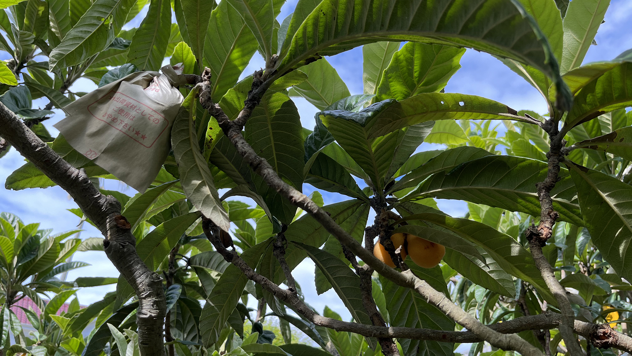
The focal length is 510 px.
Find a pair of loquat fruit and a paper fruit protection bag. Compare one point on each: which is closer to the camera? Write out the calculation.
Pair of loquat fruit: pixel (412, 249), depth ~ 65.9 cm
Paper fruit protection bag: pixel (126, 124), depth ~ 55.8 cm
Compare the depths: 55.8 < 65.9
Closer to the camera: paper fruit protection bag
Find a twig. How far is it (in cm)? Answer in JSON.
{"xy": [548, 231], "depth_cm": 52.4}
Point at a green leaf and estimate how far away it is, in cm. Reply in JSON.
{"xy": [502, 185], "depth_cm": 67.8}
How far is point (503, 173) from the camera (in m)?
0.674
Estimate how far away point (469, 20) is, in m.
0.446
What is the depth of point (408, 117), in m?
0.619
